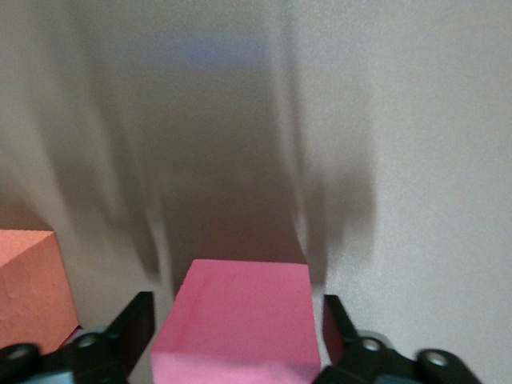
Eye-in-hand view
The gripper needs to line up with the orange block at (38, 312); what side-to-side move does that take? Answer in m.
0.100 to the left
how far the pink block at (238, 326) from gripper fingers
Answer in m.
0.049
